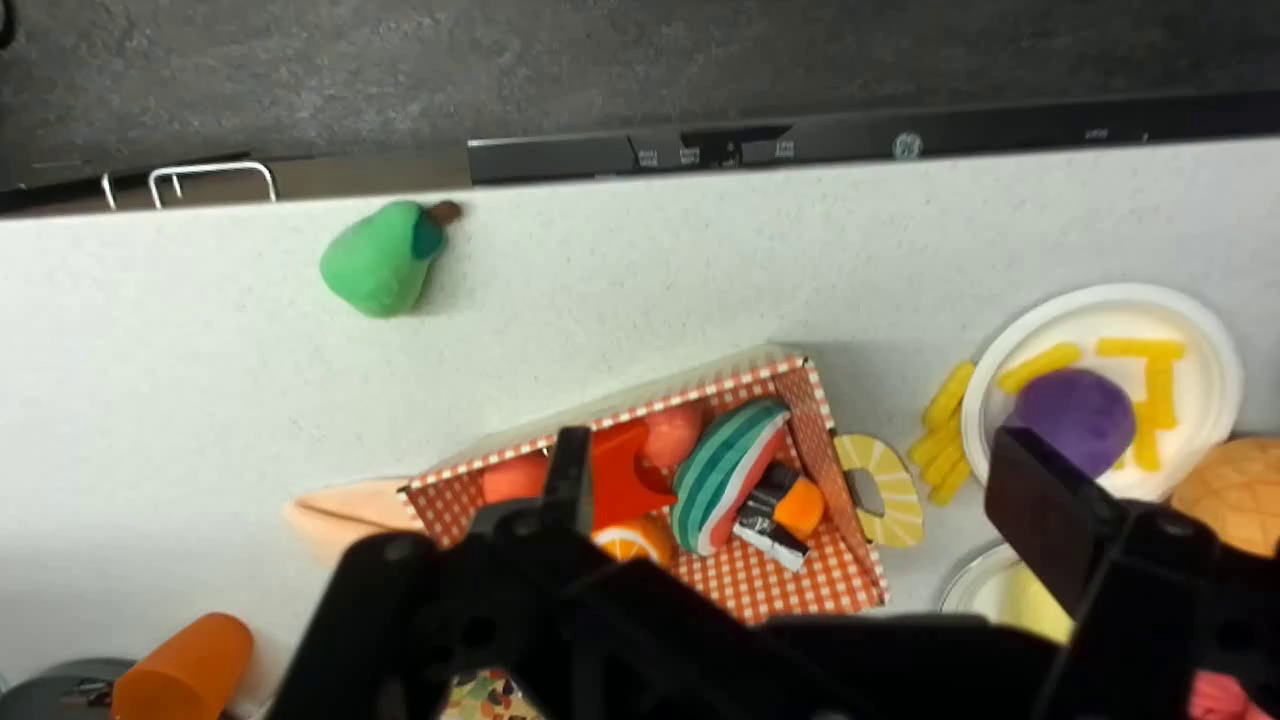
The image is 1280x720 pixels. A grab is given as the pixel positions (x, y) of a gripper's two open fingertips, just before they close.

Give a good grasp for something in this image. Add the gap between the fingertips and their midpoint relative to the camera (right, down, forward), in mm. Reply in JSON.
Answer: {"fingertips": [[328, 226], [439, 276]], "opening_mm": 76, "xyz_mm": [-168, -72, 475]}

